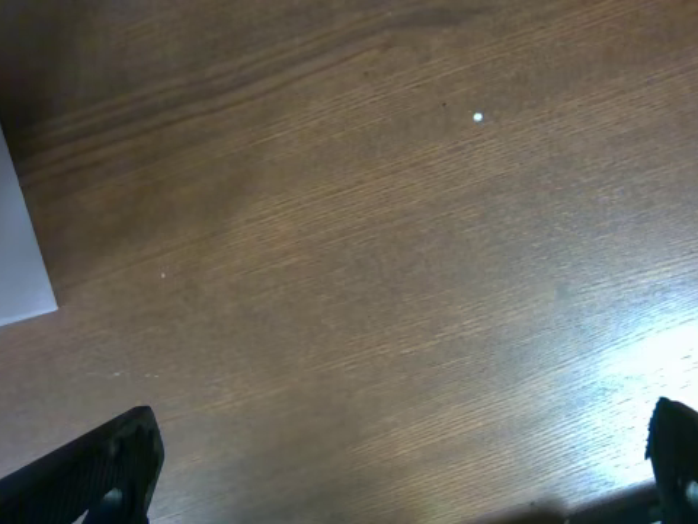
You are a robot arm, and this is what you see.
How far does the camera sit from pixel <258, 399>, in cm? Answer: It's about 31 cm away.
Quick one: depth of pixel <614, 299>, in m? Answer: 0.28 m.
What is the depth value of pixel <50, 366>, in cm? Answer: That's 32 cm.
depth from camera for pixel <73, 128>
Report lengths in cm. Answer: Roughly 31 cm.
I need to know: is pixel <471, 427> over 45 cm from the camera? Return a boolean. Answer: false
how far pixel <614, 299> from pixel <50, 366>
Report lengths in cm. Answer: About 36 cm apart.
